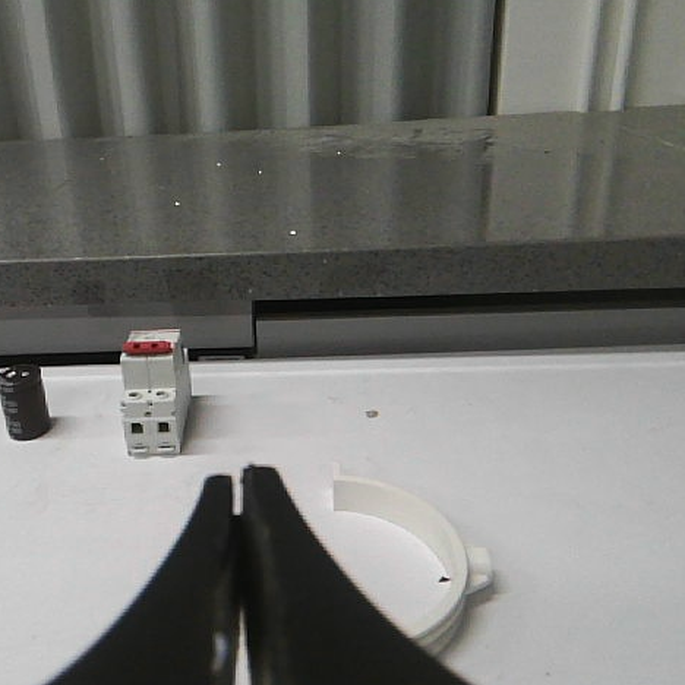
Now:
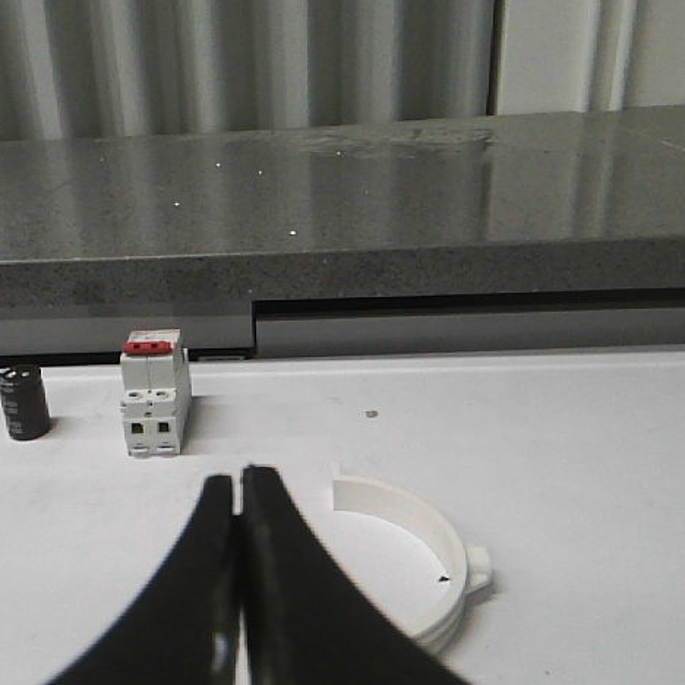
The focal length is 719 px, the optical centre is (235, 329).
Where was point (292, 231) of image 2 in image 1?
[292, 231]
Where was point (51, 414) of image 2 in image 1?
[51, 414]
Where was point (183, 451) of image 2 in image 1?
[183, 451]
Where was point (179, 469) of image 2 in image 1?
[179, 469]
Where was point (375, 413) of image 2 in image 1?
[375, 413]
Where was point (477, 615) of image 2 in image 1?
[478, 616]
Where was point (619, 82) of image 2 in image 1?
[620, 82]
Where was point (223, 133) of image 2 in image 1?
[223, 133]
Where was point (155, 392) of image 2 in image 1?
[155, 392]
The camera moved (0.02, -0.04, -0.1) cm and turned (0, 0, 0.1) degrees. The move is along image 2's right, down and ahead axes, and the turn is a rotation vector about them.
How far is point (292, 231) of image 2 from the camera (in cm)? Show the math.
Same point in image 1: (292, 231)
Lens distortion: small
Corrected for the turn = (292, 231) rotated by (0, 0, -0.1) degrees = (292, 231)
Shift in x = 292 − 292 = 0 px, too small to triangulate
Estimated depth ≈ 58.9 cm
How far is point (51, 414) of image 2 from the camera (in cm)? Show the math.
Same point in image 1: (51, 414)
Lens distortion: small
Corrected for the turn = (51, 414) rotated by (0, 0, -0.1) degrees = (51, 414)
Shift in x = 51 − 51 = 0 px, too small to triangulate
Estimated depth ≈ 53.8 cm
